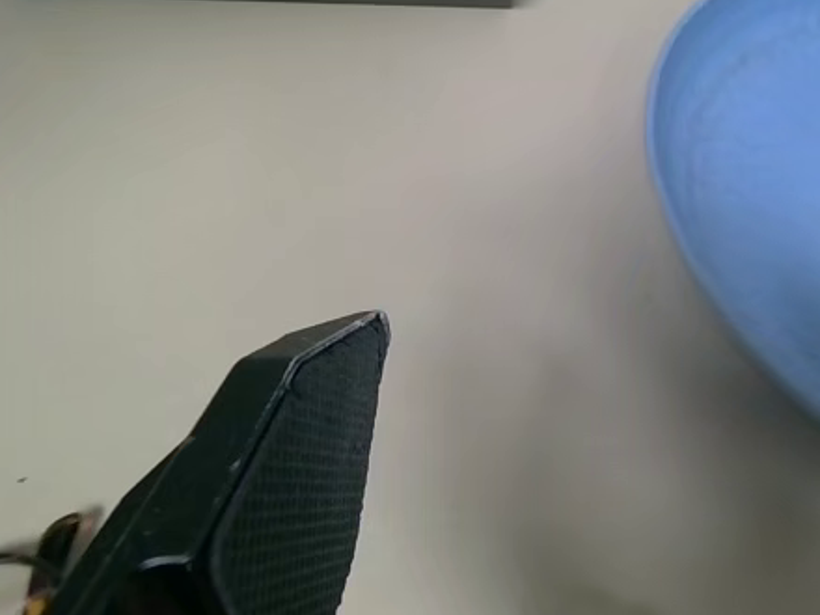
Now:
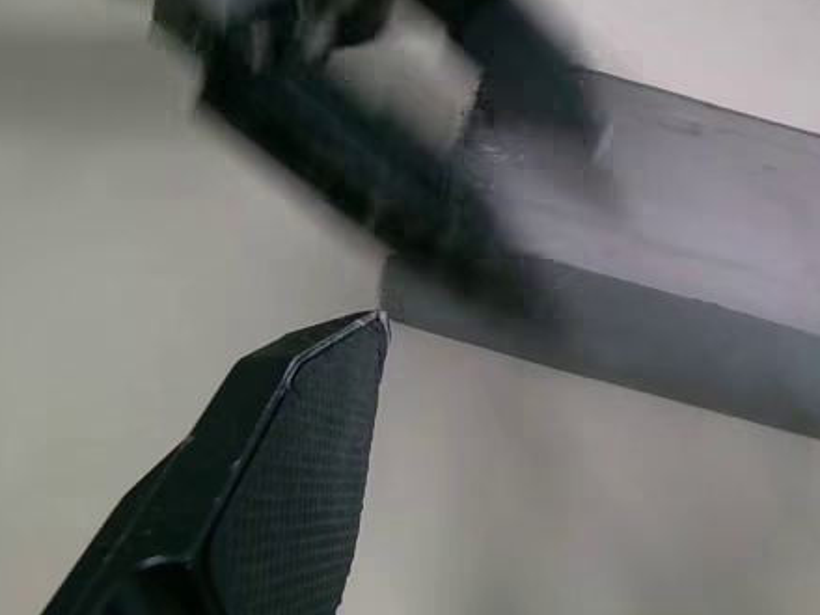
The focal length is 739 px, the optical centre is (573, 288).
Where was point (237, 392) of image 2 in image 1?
on the gripper
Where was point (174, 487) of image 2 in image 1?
on the gripper
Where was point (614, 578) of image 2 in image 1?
[262, 171]
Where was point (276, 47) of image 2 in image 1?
out of view
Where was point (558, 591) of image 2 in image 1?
[207, 189]
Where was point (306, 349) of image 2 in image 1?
on the gripper
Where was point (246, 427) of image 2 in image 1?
on the gripper
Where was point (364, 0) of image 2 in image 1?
out of view
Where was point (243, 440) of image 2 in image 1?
on the gripper
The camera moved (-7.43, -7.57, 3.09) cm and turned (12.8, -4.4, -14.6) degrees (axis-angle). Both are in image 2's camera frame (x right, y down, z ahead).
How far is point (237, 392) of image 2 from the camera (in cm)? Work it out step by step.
Same point in image 1: it moves with the camera, so can't triangulate
Depth by eye ≈ 7.1 cm
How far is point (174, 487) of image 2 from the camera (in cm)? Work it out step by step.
Same point in image 1: it moves with the camera, so can't triangulate
Depth by eye ≈ 6.1 cm
